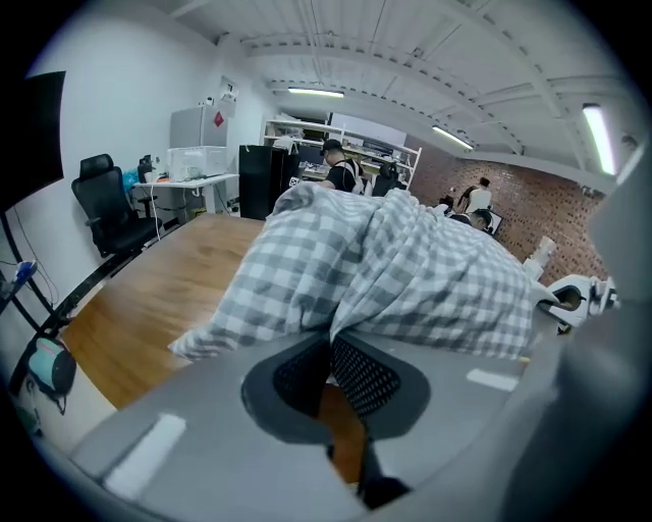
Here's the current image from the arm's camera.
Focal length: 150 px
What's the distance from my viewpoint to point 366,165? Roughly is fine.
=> Close to 312 centimetres.
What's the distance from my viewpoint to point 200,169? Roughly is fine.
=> Close to 84 centimetres.
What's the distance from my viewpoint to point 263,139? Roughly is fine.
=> Close to 276 centimetres.
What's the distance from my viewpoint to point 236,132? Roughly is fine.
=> Close to 193 centimetres.
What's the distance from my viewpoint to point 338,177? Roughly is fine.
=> Close to 116 centimetres.
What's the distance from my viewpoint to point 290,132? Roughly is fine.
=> Close to 320 centimetres.
